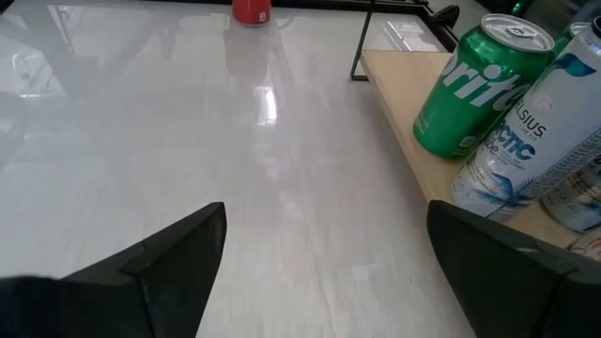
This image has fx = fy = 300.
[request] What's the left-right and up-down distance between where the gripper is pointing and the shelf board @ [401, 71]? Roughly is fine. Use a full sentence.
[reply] Centering the claw on the shelf board means moving it 5 inches to the right and 1 inch up.
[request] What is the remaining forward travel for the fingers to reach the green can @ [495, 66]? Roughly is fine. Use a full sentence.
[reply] The axial distance from the jaws to the green can @ [495, 66] is 6 inches.
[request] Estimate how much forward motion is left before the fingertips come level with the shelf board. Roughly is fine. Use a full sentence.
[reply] The shelf board lies ahead of the gripper tips, along the gripper axis, by 13 inches.
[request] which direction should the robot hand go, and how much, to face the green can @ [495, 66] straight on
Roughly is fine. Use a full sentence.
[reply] The alignment correction needed for the green can @ [495, 66] in the gripper's own frame is 5 inches to the right and 2 inches up.
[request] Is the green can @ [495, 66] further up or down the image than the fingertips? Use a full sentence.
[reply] The green can @ [495, 66] is further up in the image.
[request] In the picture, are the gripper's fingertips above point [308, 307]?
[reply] Yes.
